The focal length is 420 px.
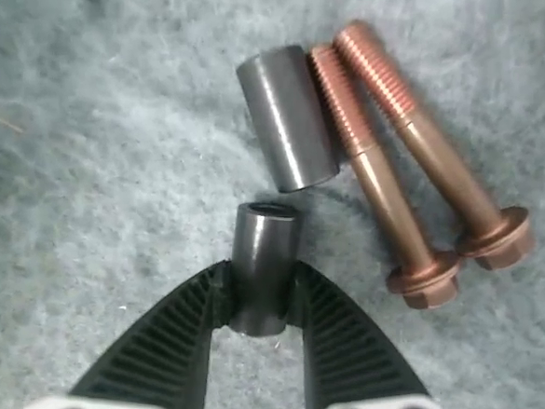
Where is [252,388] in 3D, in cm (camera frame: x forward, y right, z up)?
(13.4, -0.7, -5.9)

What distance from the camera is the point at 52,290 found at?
133 mm

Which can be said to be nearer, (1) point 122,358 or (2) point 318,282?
(1) point 122,358

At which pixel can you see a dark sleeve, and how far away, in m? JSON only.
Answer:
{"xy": [265, 250], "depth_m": 0.111}

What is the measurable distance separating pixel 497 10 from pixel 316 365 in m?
0.10

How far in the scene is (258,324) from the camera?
0.387 feet

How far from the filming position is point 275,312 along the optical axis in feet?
0.39

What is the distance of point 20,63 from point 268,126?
7.4 cm

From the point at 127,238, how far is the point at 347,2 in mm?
91

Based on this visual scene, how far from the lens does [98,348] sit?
136 millimetres

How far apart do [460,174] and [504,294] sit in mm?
44

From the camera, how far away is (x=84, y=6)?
11.6 cm

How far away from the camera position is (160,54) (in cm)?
11.7

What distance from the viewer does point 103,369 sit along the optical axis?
86 mm

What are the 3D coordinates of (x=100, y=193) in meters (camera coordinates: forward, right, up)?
(0.126, -0.051, 0.003)

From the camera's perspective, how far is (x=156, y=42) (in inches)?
4.59

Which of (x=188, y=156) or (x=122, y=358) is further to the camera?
(x=188, y=156)
